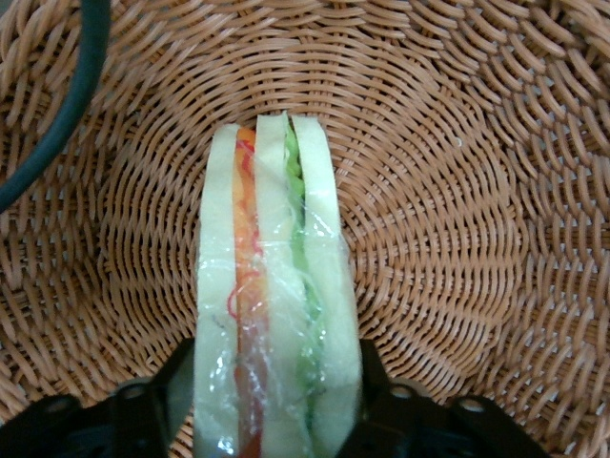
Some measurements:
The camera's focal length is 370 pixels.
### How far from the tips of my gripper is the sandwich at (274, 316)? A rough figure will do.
around 2 in

